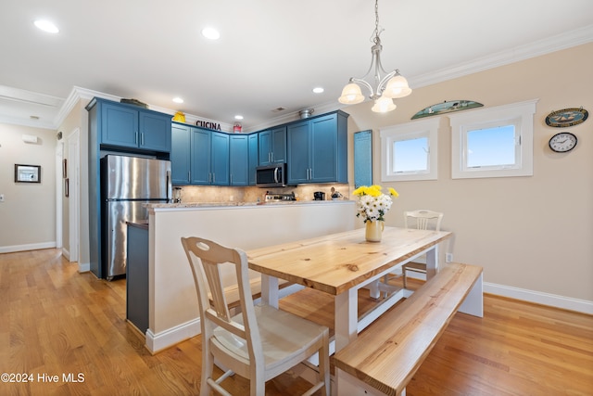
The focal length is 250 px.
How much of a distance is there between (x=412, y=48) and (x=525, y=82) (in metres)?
1.22

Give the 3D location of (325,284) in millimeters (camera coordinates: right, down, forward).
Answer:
(118, 347, 1013)

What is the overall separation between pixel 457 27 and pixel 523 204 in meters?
1.90

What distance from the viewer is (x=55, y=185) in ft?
17.2

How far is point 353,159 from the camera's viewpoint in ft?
12.9

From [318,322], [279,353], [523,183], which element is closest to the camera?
[279,353]

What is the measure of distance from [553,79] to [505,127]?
55cm

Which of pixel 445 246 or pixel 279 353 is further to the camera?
pixel 445 246

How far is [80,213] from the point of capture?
3.68m

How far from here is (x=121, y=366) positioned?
5.42 ft

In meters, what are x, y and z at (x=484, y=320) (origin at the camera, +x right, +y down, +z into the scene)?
(1.68, 1.10, 2.26)

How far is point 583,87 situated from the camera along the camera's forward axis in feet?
7.74

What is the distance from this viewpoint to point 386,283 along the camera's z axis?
278 centimetres

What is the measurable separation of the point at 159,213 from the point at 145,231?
260 mm

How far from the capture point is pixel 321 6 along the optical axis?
206 cm

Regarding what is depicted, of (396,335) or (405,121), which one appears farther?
(405,121)

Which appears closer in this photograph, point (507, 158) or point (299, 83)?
point (507, 158)

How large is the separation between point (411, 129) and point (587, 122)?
1.56 meters

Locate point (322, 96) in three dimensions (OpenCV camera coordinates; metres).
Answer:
(0.42, -1.59, 3.95)

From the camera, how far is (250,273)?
2342 mm

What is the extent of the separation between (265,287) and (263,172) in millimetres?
3469

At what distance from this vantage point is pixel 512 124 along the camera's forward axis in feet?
9.01

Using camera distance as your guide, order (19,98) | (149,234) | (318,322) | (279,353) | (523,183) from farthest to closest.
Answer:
(19,98)
(523,183)
(318,322)
(149,234)
(279,353)
